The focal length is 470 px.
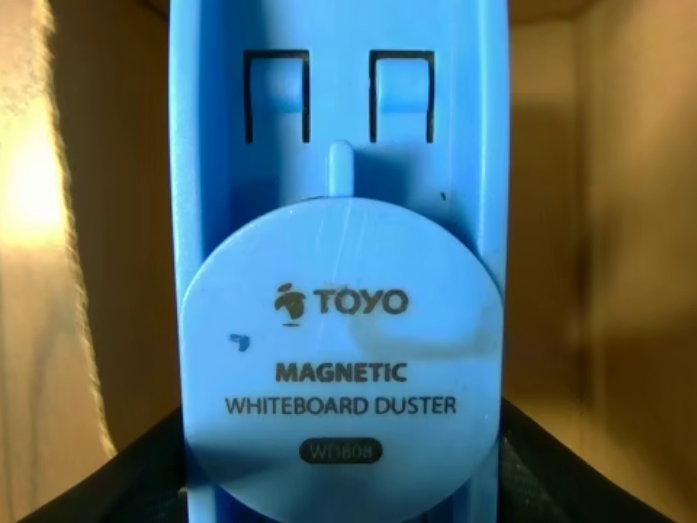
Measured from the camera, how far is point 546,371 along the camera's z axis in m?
0.189

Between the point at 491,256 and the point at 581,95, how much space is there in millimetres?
126

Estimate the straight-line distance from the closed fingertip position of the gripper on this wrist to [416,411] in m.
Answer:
0.025

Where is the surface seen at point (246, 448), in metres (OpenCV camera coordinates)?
(-0.016, 0.030, 0.075)

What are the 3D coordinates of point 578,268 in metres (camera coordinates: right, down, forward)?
(0.089, 0.003, 0.181)

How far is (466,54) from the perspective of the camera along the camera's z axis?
78 millimetres

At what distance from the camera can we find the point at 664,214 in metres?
0.173

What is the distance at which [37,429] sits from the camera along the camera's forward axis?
8.21 inches

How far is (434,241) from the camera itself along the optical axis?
0.072m

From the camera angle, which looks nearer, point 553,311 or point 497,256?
point 497,256

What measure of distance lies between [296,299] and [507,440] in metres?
0.044

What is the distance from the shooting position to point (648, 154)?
17.1 cm

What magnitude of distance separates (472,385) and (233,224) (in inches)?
1.92

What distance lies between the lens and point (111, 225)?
118mm

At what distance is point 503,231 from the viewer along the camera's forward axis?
7.7 cm

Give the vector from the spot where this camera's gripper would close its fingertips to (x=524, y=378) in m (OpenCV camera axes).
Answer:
(0.071, 0.013, 0.095)

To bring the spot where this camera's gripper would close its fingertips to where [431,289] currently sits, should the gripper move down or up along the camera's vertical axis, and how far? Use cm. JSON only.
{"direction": "up", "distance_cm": 3.0}

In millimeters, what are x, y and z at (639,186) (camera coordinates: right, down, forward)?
(108, -28, 173)

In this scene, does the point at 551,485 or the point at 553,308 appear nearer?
the point at 551,485

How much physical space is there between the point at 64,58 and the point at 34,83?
0.346ft

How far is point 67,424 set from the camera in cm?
20.7

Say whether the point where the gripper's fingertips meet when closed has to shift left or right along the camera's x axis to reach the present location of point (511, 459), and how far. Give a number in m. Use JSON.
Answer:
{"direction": "right", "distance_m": 0.028}

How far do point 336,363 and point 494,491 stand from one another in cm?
3.5

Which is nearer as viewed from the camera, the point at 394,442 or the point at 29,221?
the point at 394,442

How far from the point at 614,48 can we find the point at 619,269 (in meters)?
0.080
